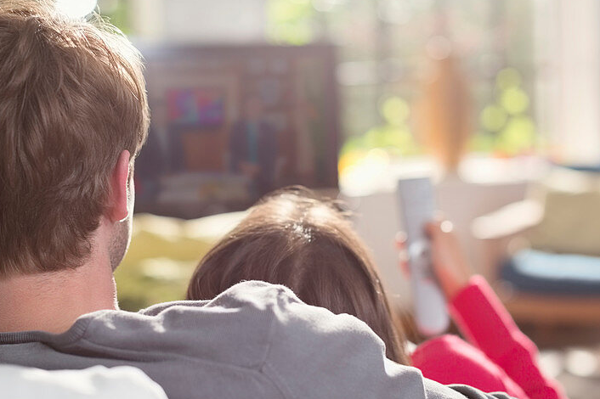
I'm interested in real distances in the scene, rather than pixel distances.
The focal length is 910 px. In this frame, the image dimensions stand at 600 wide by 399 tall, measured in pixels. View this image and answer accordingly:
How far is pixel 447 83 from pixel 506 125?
40.3 inches

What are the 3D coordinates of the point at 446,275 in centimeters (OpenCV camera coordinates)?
(26, 13, 159)

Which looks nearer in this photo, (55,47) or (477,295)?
(55,47)

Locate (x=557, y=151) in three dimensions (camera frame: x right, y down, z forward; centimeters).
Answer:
(156, -29, 550)

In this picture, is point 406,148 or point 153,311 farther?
point 406,148

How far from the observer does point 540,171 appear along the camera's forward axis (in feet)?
16.9

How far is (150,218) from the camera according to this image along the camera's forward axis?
2741mm

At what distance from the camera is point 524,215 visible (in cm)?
444

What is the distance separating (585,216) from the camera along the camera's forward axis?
4.23 m

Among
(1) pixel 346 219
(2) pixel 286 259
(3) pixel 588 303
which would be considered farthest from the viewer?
(3) pixel 588 303

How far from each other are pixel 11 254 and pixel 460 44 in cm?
493

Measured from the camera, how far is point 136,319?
33.9 inches

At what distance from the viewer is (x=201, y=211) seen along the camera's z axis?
209cm

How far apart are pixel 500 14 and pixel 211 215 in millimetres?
4050

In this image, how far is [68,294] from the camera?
945 mm

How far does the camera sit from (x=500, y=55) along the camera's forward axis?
5674 millimetres

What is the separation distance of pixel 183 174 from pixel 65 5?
1098mm

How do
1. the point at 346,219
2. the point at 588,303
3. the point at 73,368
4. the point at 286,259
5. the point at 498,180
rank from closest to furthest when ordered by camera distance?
1. the point at 73,368
2. the point at 286,259
3. the point at 346,219
4. the point at 588,303
5. the point at 498,180

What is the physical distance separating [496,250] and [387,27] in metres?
1.93

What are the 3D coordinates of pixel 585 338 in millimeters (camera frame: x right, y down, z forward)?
(1439, 698, 4519)

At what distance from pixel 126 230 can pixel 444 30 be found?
4553mm

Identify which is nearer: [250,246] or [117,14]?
[250,246]

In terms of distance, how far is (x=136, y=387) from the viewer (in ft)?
2.40
